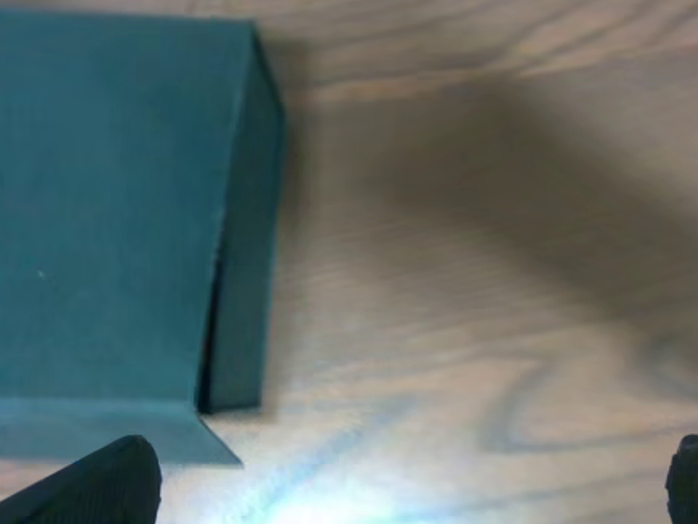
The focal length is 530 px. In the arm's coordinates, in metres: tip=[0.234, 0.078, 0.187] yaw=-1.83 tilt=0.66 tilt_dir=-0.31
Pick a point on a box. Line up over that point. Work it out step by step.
Box: pixel (91, 122)
Where the gripper would land: (399, 432)
Error right in the image: about -0.139 m
Error up in the image: about 0.135 m
Image right, in the arm's axes = (cos(yaw), sin(yaw)) = (cos(-1.83), sin(-1.83)) = (-0.256, -0.967)
Image up, in the arm's axes = (-sin(yaw), cos(yaw)) = (0.967, -0.256)
Move = error right * image right + error up * image up = -0.139 * (-0.256, -0.967) + 0.135 * (0.967, -0.256) = (0.166, 0.100) m
Target = tip + move = (0.234, 0.078) + (0.166, 0.100) = (0.400, 0.178) m
Length of the move = sqrt(0.166^2 + 0.100^2) = 0.194 m
Lined up already (within 0.02 m)? 0.194 >= 0.02, so no
